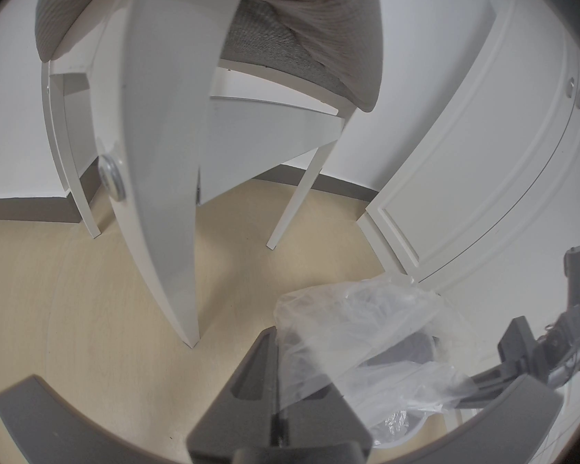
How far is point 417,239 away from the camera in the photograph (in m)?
0.59

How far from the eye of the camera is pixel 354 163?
845mm

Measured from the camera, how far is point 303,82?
267 mm

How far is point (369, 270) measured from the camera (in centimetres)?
67.2

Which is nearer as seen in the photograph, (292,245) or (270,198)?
(292,245)

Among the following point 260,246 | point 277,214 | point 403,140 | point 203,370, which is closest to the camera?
point 203,370

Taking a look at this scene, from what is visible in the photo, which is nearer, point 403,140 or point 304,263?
point 304,263

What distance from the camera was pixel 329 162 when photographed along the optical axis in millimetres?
800

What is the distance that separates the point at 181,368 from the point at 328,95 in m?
0.56

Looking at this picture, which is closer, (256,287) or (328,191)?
(256,287)

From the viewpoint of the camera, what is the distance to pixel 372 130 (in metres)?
0.71

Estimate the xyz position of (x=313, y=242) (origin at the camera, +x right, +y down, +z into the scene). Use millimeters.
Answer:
(85, 38, 632)

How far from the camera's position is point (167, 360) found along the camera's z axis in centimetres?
23.9

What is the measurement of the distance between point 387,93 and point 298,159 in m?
0.48

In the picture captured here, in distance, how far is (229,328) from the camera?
0.34 m

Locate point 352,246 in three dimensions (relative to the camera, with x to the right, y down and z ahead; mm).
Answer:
(261, 58, 723)

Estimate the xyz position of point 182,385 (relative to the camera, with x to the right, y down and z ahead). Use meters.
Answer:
(-0.192, 0.279, 0.222)

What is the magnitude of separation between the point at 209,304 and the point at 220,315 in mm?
34

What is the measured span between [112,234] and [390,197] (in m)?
0.96

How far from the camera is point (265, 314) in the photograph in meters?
0.39

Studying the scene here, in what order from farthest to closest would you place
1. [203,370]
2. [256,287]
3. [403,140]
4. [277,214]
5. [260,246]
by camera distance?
[403,140] > [277,214] > [260,246] > [256,287] > [203,370]

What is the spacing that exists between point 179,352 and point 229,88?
0.71 meters

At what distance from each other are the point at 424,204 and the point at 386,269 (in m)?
0.30
